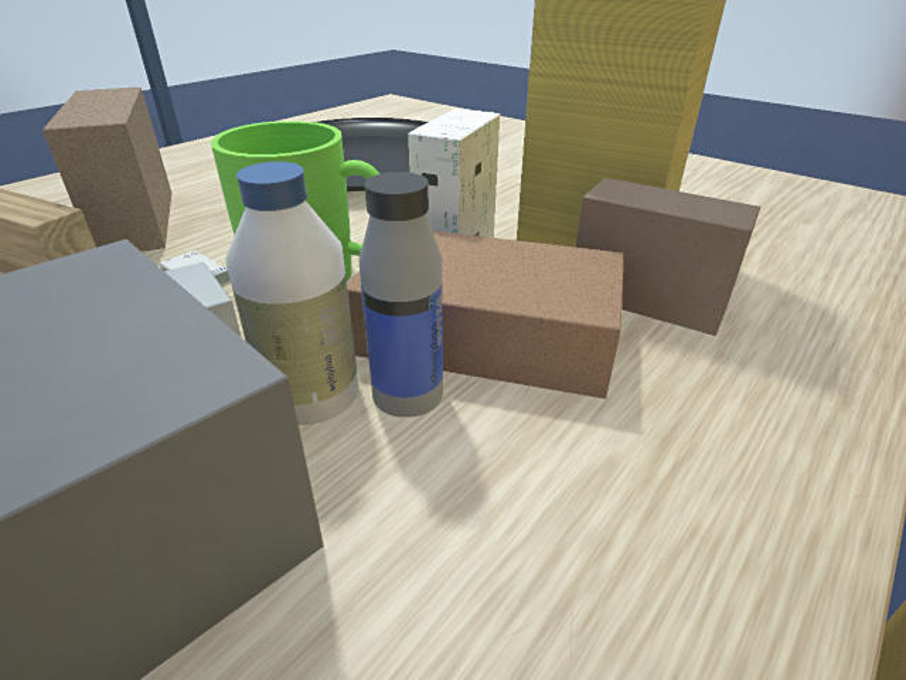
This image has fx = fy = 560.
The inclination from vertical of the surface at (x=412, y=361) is 0 deg.
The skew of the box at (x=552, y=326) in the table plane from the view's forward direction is 75 deg.
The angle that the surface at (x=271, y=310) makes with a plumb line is 0 deg.
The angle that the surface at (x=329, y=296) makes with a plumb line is 0 deg.
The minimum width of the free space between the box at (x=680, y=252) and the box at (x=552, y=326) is 11mm.
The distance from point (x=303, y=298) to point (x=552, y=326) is 136mm.
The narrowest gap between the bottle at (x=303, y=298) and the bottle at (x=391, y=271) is 9mm.
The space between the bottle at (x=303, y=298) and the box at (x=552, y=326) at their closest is 12mm.
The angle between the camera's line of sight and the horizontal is 35 deg.
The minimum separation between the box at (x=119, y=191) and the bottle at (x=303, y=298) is 228mm.
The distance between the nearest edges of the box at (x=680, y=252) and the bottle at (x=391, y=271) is 144mm.
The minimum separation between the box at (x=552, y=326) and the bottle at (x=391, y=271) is 4mm.
